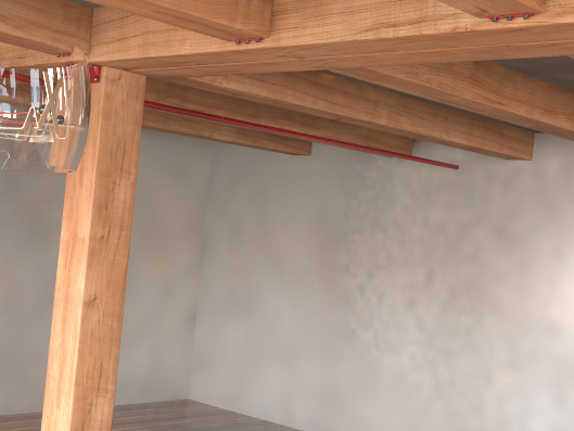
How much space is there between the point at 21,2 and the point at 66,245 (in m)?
1.42

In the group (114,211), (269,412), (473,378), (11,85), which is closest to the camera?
(11,85)

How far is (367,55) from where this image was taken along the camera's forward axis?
4485mm

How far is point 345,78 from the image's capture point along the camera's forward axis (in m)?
7.08

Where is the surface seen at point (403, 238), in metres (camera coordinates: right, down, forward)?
(1.23, 0.24, 10.11)

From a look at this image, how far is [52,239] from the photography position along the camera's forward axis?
35.6 ft

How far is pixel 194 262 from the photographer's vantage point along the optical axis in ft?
40.3

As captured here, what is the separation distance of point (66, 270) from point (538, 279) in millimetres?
4848

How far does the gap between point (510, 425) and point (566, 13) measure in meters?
6.32

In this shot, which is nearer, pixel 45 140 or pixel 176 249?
pixel 45 140

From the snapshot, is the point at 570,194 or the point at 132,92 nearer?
the point at 132,92

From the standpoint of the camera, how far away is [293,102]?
22.1ft

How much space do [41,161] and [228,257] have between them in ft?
33.4

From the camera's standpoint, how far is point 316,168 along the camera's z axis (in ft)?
36.3

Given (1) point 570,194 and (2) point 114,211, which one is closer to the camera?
(2) point 114,211

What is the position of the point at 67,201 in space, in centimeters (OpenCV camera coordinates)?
(-129, -8, 581)

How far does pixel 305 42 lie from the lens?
14.3 ft

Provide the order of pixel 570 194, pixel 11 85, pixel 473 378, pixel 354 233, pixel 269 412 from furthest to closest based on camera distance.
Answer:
pixel 269 412 → pixel 354 233 → pixel 473 378 → pixel 570 194 → pixel 11 85

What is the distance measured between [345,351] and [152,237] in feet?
9.37

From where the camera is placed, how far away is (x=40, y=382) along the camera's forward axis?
35.5ft

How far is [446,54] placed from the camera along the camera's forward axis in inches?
168

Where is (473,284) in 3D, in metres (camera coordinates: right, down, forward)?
(1.85, 0.69, 9.44)

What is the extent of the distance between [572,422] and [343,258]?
10.5 feet
